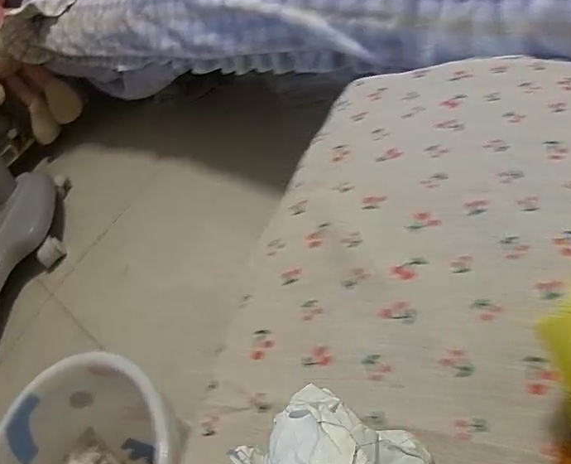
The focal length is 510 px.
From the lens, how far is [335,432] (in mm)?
107

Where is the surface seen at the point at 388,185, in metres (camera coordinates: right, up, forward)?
(0.064, 0.031, 0.323)

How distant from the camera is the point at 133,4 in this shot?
883 mm

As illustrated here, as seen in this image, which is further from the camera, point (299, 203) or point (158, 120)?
point (158, 120)

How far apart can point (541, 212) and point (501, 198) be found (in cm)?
2.6

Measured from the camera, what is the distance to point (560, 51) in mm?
353

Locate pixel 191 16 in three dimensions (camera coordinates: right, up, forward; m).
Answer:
(-0.155, 0.352, 0.763)

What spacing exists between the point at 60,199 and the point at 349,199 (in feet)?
3.829

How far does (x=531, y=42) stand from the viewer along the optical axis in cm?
37.2

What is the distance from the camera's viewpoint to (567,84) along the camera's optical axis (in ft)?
1.071

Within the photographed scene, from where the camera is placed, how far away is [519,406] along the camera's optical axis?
19.1cm

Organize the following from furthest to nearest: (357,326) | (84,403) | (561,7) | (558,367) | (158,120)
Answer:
(158,120)
(84,403)
(561,7)
(357,326)
(558,367)

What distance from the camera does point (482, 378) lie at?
0.207 meters

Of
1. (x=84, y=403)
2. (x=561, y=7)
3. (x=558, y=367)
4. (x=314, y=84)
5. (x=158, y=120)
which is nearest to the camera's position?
(x=558, y=367)

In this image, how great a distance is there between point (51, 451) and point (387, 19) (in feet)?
1.699

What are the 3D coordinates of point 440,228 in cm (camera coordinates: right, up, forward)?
(8.5, 0.4, 27.7)

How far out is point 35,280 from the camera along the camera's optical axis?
1094mm

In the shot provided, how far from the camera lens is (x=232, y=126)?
1132mm

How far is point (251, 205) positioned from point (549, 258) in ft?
2.287

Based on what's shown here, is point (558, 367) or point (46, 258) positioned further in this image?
point (46, 258)

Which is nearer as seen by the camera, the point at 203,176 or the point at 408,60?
the point at 408,60

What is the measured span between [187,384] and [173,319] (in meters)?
0.133

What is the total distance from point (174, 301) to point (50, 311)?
34.8 cm
